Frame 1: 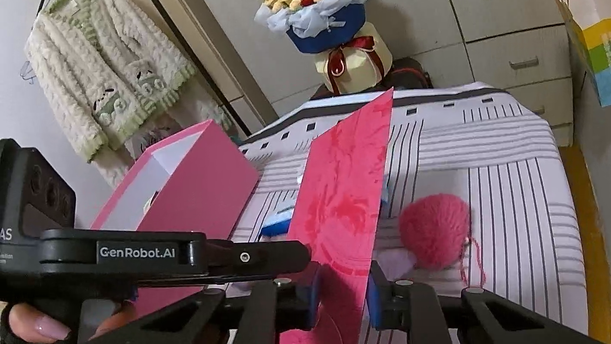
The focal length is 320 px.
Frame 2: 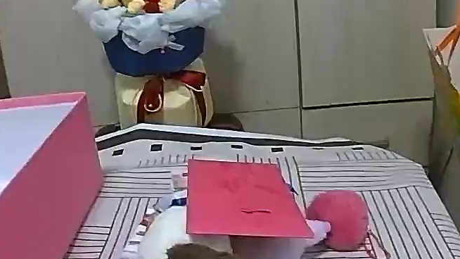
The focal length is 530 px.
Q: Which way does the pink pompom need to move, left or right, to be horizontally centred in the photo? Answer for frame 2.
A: left
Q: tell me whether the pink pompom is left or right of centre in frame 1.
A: right
